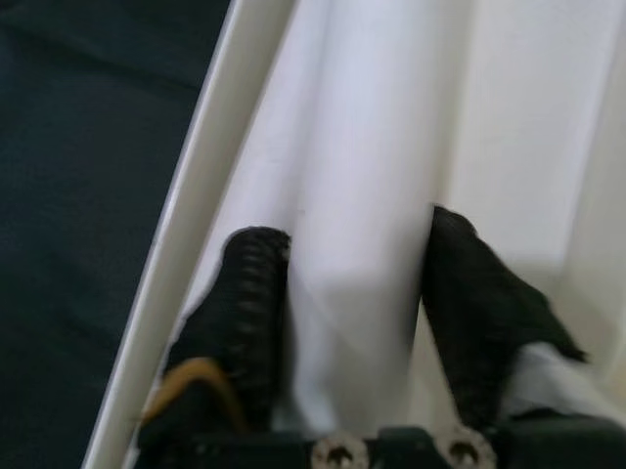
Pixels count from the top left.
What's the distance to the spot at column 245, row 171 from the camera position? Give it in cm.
10.8

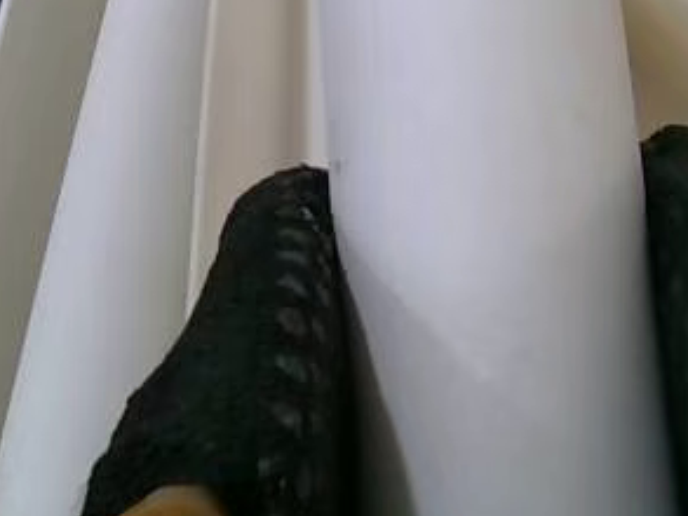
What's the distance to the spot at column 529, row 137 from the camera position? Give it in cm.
7.9

